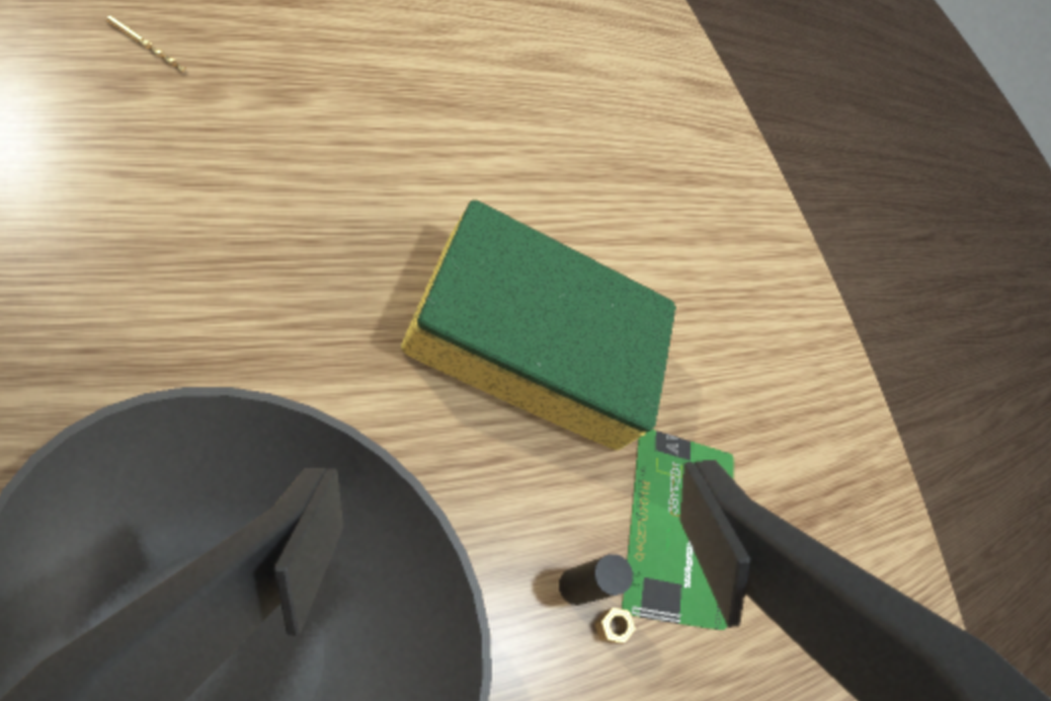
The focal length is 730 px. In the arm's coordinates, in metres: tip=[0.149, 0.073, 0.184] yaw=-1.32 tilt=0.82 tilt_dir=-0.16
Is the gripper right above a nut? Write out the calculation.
Nut: pixel (620, 618)
Going straight down, the gripper lands at: (395, 567)
Error right in the picture ≈ 0.095 m
Error up in the picture ≈ -0.014 m
Picture right, in the arm's axes = (cos(yaw), sin(yaw)) = (cos(-1.32), sin(-1.32)) = (0.248, -0.969)
Picture up, in the arm's axes = (-sin(yaw), cos(yaw)) = (0.969, 0.248)
Move = error right × picture right + error up × picture up = 0.095 × (0.248, -0.969) + (-0.014) × (0.969, 0.248) = (0.010, -0.096) m
Goal = tip + move = (0.149, 0.073) + (0.010, -0.096) = (0.159, -0.023) m
Distance to move = √(0.010² + (-0.096)²) = 0.097 m
Lined up (within 0.02 m)? 0.097 ≥ 0.02, so no
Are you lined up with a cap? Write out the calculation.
Cap: pixel (596, 580)
Going straight down, the gripper lands at: (395, 567)
Error right in the picture ≈ 0.070 m
Error up in the picture ≈ -0.002 m
Picture right, in the arm's axes = (cos(yaw), sin(yaw)) = (cos(-1.32), sin(-1.32)) = (0.248, -0.969)
Picture up, in the arm's axes = (-sin(yaw), cos(yaw)) = (0.969, 0.248)
Move = error right × picture right + error up × picture up = 0.070 × (0.248, -0.969) + (-0.002) × (0.969, 0.248) = (0.015, -0.068) m
Goal = tip + move = (0.149, 0.073) + (0.015, -0.068) = (0.164, 0.005) m
Distance to move = √(0.015² + (-0.068)²) = 0.070 m
Lined up (within 0.02 m)? 0.070 ≥ 0.02, so no
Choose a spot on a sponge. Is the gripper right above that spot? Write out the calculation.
Sponge: pixel (543, 329)
Going straight down, the gripper lands at: (395, 567)
Error right in the picture ≈ 0.054 m
Error up in the picture ≈ 0.097 m
Picture right, in the arm's axes = (cos(yaw), sin(yaw)) = (cos(-1.32), sin(-1.32)) = (0.248, -0.969)
Picture up, in the arm's axes = (-sin(yaw), cos(yaw)) = (0.969, 0.248)
Move = error right × picture right + error up × picture up = 0.054 × (0.248, -0.969) + 0.097 × (0.969, 0.248) = (0.107, -0.028) m
Goal = tip + move = (0.149, 0.073) + (0.107, -0.028) = (0.256, 0.045) m
Distance to move = √(0.107² + (-0.028)²) = 0.111 m
Lined up (within 0.02 m)? 0.111 ≥ 0.02, so no
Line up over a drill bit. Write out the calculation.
Drill bit: pixel (144, 43)
Going straight down, the gripper lands at: (395, 567)
Error right in the picture ≈ -0.142 m
Error up in the picture ≈ 0.229 m
Picture right, in the arm's axes = (cos(yaw), sin(yaw)) = (cos(-1.32), sin(-1.32)) = (0.248, -0.969)
Picture up, in the arm's axes = (-sin(yaw), cos(yaw)) = (0.969, 0.248)
Move = error right × picture right + error up × picture up = -0.142 × (0.248, -0.969) + 0.229 × (0.969, 0.248) = (0.187, 0.194) m
Goal = tip + move = (0.149, 0.073) + (0.187, 0.194) = (0.336, 0.267) m
Distance to move = √(0.187² + 0.194²) = 0.269 m
Already lined up (within 0.02 m)? 0.269 ≥ 0.02, so no
